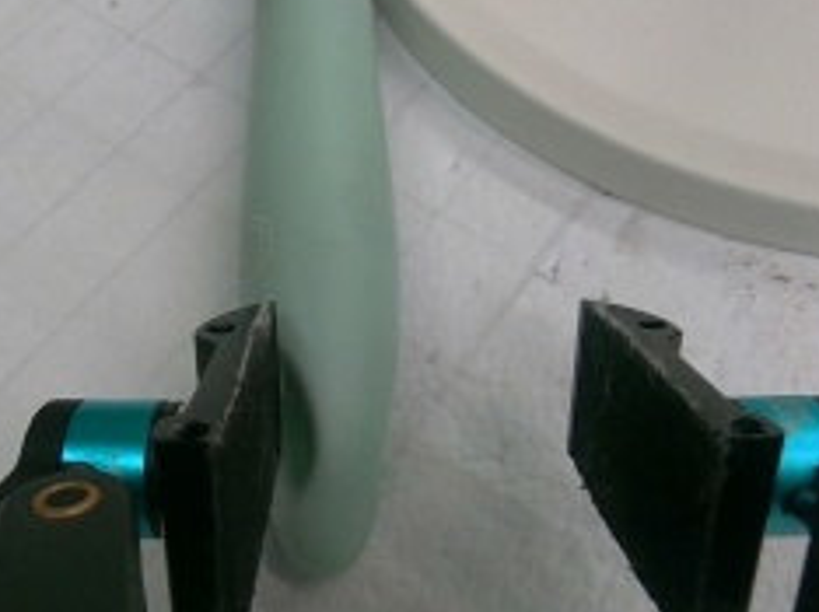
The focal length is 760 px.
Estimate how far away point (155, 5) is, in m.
0.166
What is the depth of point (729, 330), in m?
0.126
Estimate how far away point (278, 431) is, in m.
0.092
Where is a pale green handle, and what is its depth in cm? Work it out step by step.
Location: (316, 211)
Opposite edges: (248, 251), (394, 240)
Size in pixels = sqrt((394 - 248)**2 + (251 - 240)**2) = 146 px
Actual size ~ 1.9 cm
Distance from the camera = focal length * actual size / size in pixels = 760 * 1.9 / 146 = 9.9 cm
